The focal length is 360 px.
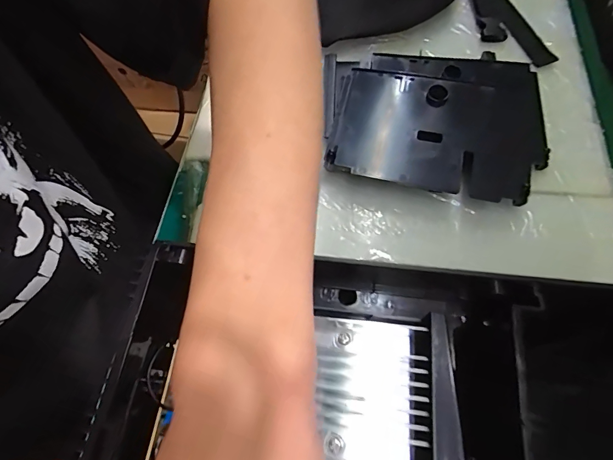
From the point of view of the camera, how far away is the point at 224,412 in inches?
4.57

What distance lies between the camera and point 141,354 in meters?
0.201

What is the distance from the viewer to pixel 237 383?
11.9 centimetres

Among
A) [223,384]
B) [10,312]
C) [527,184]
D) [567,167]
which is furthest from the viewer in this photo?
[567,167]

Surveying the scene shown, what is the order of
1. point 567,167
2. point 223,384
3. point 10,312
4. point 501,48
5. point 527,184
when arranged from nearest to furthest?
point 223,384, point 10,312, point 527,184, point 567,167, point 501,48

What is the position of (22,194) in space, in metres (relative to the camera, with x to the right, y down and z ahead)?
(-0.172, -0.021, 0.218)

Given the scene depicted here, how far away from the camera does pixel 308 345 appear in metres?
0.131

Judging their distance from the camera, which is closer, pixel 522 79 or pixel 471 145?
pixel 471 145

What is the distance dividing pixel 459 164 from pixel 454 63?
12.3cm

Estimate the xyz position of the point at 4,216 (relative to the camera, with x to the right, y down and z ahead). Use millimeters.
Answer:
(-179, -8, 212)

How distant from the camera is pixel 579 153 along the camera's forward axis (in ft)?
1.171

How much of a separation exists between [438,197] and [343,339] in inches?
7.91

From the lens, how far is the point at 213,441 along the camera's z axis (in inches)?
4.49

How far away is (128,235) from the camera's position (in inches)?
12.28

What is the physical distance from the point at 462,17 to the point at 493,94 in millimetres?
161

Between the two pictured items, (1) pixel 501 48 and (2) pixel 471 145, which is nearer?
(2) pixel 471 145

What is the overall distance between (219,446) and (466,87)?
14.40 inches

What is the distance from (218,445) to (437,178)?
274 mm

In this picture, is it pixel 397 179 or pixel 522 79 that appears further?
pixel 522 79

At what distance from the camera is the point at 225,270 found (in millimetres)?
134

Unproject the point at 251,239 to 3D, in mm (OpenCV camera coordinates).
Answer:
(-21, 3, 138)

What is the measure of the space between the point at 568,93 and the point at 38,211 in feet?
1.638

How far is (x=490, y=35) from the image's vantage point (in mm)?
420
